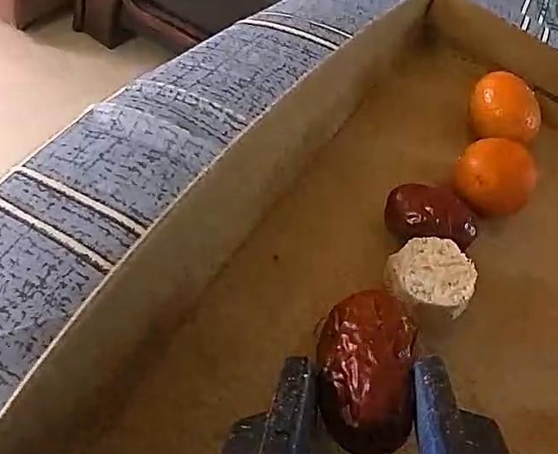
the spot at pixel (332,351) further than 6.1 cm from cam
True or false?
true
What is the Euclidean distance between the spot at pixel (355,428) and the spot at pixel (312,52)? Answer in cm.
17.4 cm
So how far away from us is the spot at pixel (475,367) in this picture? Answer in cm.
15.0 cm
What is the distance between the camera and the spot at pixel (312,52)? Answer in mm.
231 mm
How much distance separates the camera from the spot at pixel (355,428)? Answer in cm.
10.9 cm
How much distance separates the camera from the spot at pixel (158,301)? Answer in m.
0.129 m
